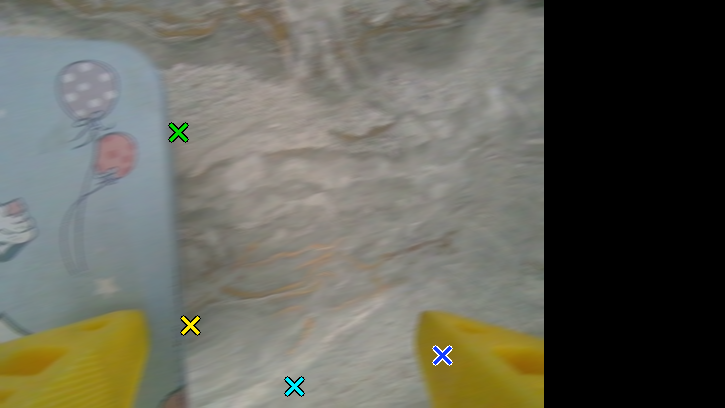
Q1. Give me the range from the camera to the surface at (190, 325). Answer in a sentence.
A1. The camera is 17.0 centimetres from the surface at (190, 325).

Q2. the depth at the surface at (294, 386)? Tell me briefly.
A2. Approximately 18.1 centimetres.

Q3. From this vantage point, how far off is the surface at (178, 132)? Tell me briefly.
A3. Close to 17.2 centimetres.

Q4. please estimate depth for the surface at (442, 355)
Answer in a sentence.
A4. It's 7.9 centimetres away.

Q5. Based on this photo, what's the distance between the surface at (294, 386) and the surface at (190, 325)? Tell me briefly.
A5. approx 6.7 centimetres

